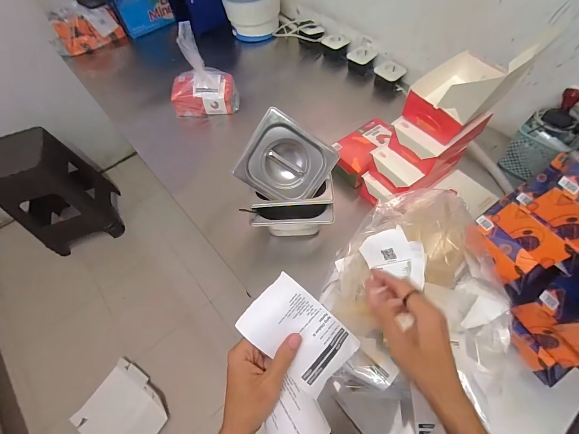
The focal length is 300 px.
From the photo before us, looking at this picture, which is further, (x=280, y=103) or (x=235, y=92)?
(x=280, y=103)

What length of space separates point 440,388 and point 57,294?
1.873m

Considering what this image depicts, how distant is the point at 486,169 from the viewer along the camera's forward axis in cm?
76.7

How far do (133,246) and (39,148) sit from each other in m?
0.661

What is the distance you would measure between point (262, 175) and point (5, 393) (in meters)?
1.518

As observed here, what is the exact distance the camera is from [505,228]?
19.88 inches

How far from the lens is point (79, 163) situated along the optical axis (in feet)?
4.948

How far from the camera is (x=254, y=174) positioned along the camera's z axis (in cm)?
63.6

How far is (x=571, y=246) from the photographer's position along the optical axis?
1.458 ft

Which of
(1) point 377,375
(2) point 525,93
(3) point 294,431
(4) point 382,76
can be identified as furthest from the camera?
(4) point 382,76

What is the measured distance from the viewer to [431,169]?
2.018 feet

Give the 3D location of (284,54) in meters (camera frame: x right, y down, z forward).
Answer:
(-0.021, -0.655, 1.199)

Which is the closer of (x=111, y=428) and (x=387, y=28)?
(x=387, y=28)

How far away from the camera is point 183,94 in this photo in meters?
0.906

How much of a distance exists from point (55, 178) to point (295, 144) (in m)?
1.364

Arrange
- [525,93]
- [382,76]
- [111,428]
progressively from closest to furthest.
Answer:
[525,93] → [382,76] → [111,428]

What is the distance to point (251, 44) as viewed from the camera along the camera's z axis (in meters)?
1.202

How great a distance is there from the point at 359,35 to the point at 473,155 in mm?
582

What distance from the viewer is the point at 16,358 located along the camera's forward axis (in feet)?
4.527

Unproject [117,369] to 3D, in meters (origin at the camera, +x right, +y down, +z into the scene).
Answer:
(-0.751, 0.666, 1.297)

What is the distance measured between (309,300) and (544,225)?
0.399 metres

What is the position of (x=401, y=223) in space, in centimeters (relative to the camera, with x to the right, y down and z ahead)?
(17.3, 1.0, 45.9)

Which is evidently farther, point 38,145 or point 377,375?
point 38,145
